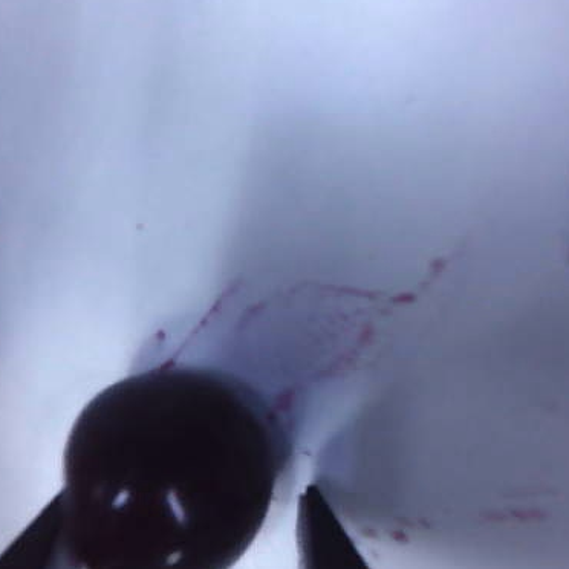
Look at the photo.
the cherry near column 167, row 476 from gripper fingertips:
9 millimetres
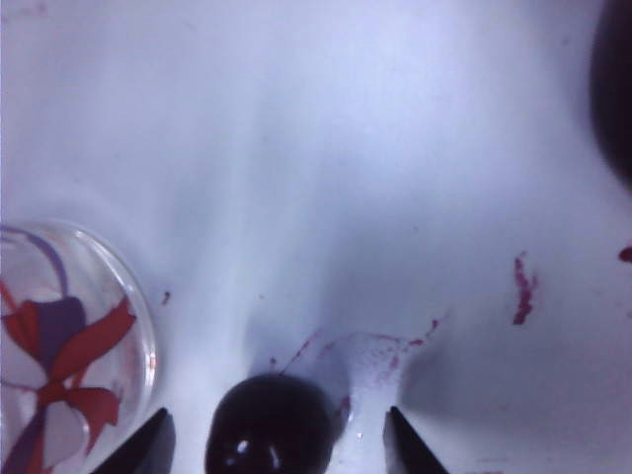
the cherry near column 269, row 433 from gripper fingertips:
9 millimetres
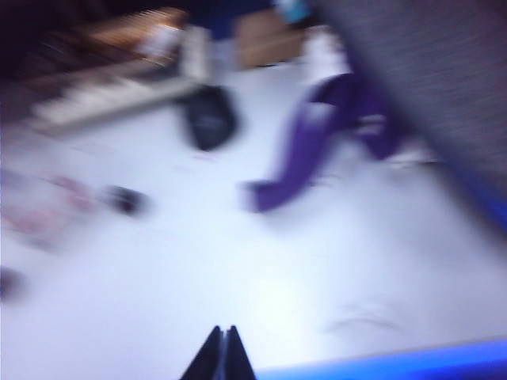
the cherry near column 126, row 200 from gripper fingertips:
271 millimetres
